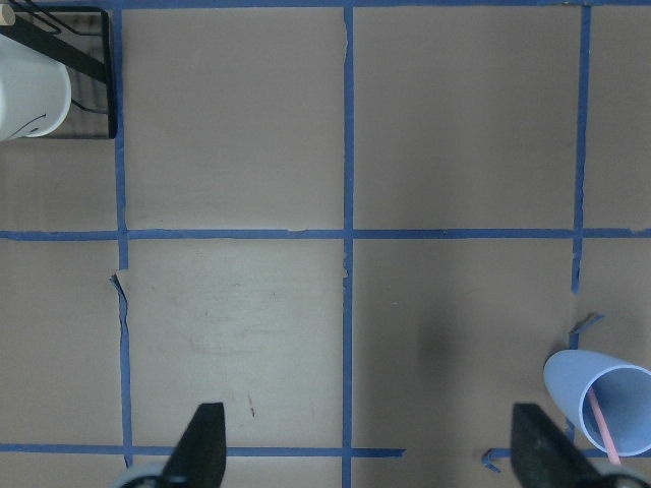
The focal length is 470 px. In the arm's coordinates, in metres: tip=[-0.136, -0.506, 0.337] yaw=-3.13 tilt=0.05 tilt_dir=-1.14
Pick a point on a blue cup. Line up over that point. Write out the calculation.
Blue cup: pixel (620, 383)
Spot straight below the gripper: (346, 280)
Offset right in the picture ≈ 0.271 m
Offset up in the picture ≈ -0.101 m
Picture right, in the arm's axes = (cos(yaw), sin(yaw)) = (cos(-3.13), sin(-3.13)) = (-1.000, -0.012)
Picture up, in the arm's axes = (-sin(yaw), cos(yaw)) = (0.012, -1.000)
Move = offset right × picture right + offset up × picture up = 0.271 × (-1.000, -0.012) + (-0.101) × (0.012, -1.000) = (-0.272, 0.098) m
Goal = tip + move = (-0.136, -0.506) + (-0.272, 0.098) = (-0.408, -0.408) m
Distance to move = √((-0.272)² + 0.098²) = 0.289 m
Lined up to begin with (within 0.02 m)? 0.289 ≥ 0.02, so no
